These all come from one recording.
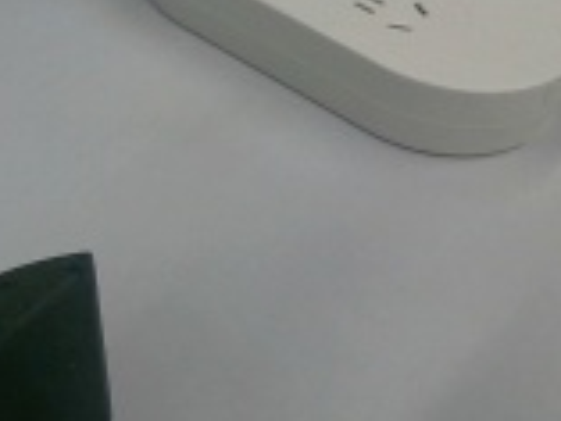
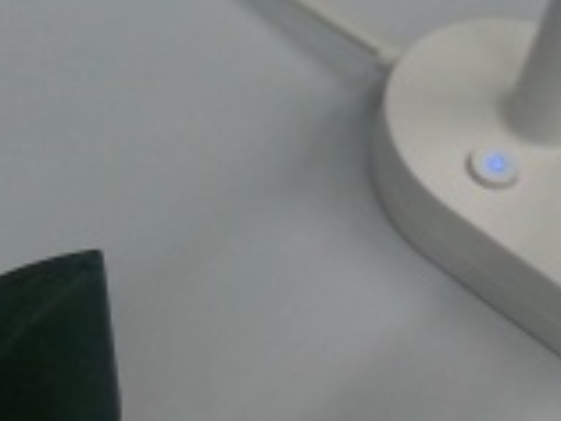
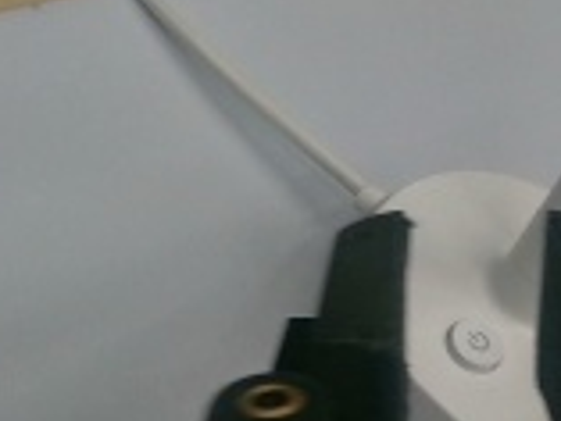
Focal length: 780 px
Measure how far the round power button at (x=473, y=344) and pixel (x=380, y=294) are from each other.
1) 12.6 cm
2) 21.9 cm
1
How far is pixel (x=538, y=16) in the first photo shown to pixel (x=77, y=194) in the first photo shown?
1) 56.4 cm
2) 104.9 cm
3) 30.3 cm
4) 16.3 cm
4
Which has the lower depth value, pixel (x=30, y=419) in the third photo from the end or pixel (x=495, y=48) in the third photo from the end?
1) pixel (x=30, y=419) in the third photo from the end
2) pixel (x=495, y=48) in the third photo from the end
1
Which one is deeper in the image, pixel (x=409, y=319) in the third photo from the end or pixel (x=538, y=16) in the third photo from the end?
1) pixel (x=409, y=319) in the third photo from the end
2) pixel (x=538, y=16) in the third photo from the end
2
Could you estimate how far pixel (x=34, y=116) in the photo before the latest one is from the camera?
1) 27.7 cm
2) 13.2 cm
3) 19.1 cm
1
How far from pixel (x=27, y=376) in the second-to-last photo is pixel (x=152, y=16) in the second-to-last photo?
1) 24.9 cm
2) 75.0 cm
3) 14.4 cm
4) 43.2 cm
1
